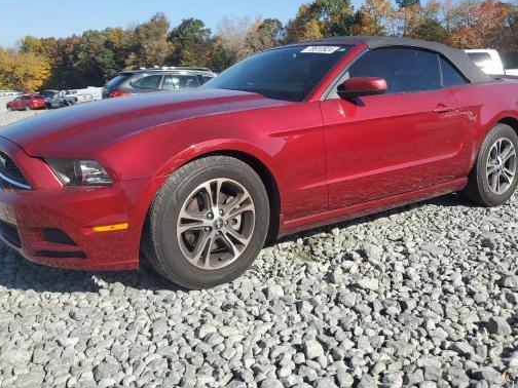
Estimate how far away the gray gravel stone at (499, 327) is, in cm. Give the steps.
Edges: (485, 326), (510, 326)
Actual size ≈ 12.0 cm
Apparent size = 510 − 485 = 25 px
Focal length ≈ 480 px
Distance from the camera = focal length × actual size / apparent size = 480 × 12.0 / 25 = 230.4 cm
